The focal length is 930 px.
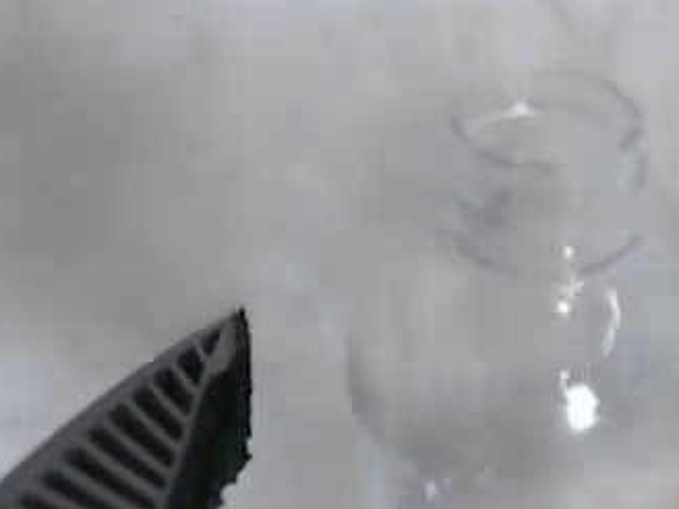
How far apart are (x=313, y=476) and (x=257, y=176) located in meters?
0.061

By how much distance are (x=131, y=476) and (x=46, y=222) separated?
1.73 inches

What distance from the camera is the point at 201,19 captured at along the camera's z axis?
0.109 metres

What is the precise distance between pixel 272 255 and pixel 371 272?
0.047ft

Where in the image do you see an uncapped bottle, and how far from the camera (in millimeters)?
[543,187], 124 millimeters

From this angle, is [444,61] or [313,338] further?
[313,338]

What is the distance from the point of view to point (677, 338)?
0.453 ft

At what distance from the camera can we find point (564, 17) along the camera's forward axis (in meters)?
0.109

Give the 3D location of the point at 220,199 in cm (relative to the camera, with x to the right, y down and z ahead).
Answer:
(-1.6, -0.7, 12.5)

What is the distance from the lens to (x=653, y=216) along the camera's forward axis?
12.6 cm

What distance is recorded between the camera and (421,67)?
0.371 ft

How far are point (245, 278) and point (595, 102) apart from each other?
53 mm

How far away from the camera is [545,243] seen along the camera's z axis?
0.129 m

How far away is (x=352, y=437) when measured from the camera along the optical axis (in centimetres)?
15.4

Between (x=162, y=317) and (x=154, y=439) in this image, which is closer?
(x=154, y=439)

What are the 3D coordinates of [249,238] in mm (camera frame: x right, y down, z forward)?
(-13, -2, 129)

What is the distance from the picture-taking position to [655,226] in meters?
0.127
